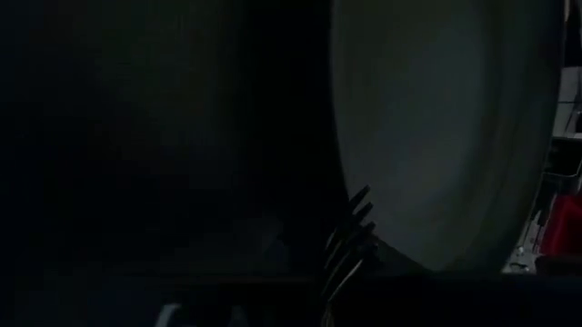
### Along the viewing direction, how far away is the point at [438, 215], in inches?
8.4

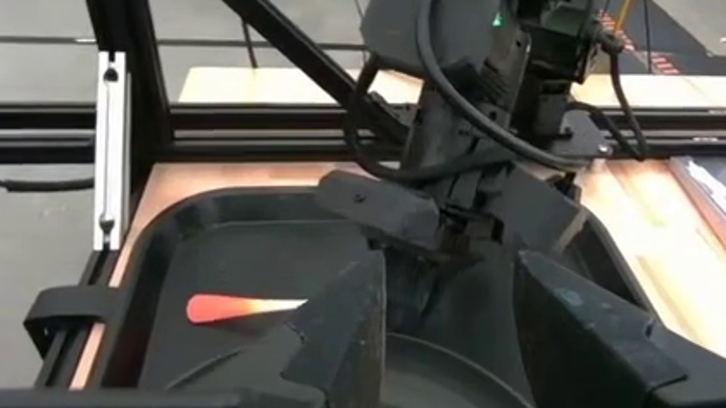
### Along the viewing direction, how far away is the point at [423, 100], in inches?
11.8

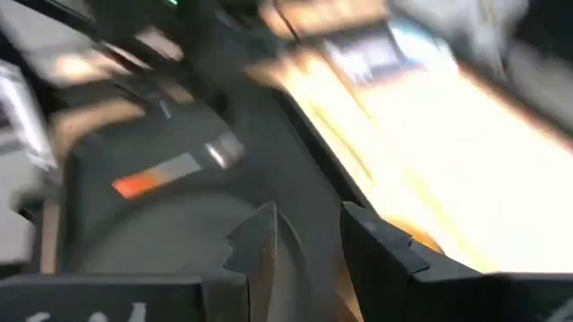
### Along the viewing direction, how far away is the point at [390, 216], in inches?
14.4

